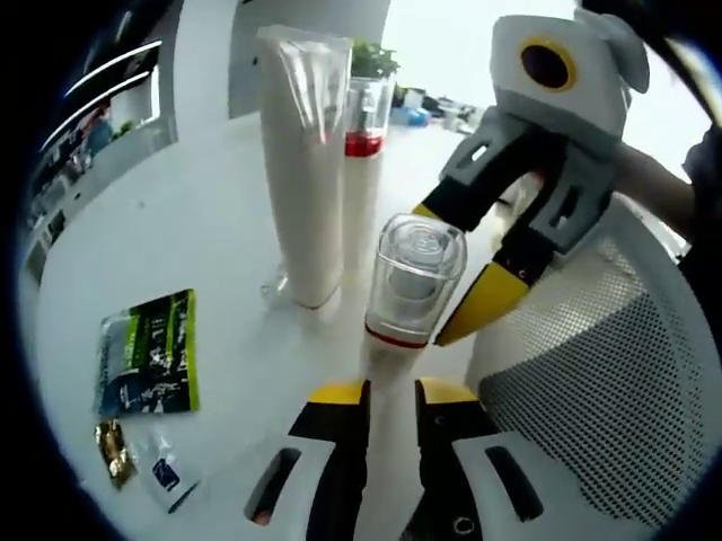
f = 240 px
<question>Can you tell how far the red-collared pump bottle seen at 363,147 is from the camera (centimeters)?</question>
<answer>Estimated at 12.1 cm.</answer>
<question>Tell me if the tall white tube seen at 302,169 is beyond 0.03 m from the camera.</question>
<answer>Yes.</answer>
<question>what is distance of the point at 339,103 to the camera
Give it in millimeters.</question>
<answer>Approximately 87 mm.</answer>
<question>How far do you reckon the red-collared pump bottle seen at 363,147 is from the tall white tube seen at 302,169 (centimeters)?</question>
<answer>My estimate is 5.2 cm.</answer>
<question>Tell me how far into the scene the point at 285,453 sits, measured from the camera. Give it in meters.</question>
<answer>I'd say 0.051 m.</answer>
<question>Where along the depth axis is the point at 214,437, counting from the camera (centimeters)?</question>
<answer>It's roughly 10.5 cm from the lens.</answer>
